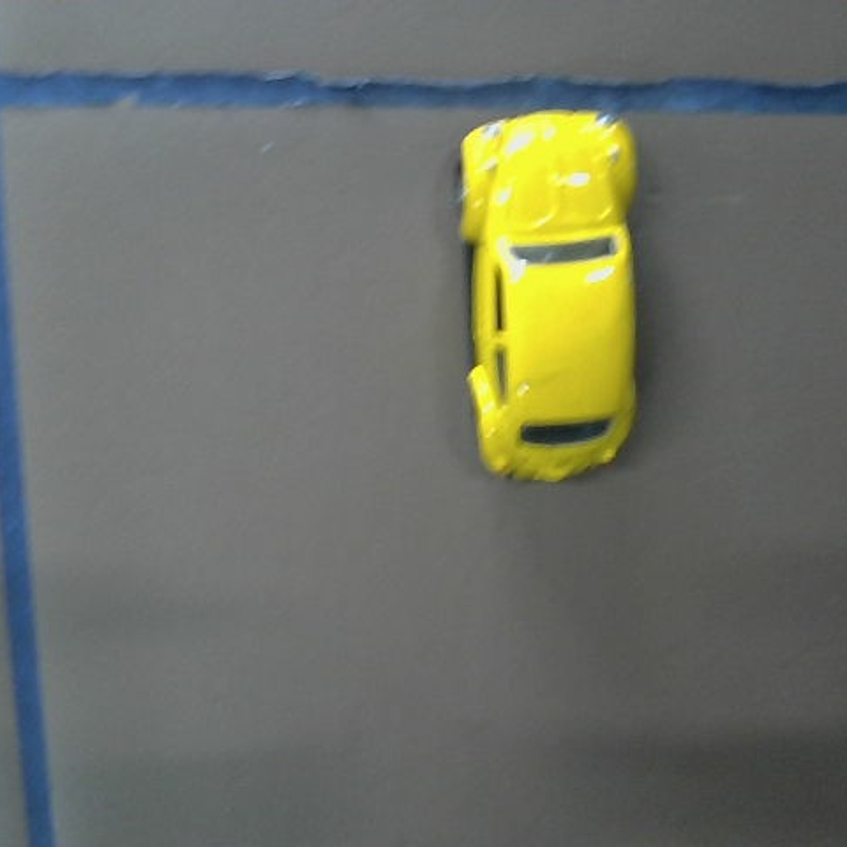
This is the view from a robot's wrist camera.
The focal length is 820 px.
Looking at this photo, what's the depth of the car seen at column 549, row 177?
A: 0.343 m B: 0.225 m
B
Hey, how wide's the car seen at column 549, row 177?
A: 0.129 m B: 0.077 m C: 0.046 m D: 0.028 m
C
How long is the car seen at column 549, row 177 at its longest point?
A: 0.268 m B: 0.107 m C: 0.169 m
B
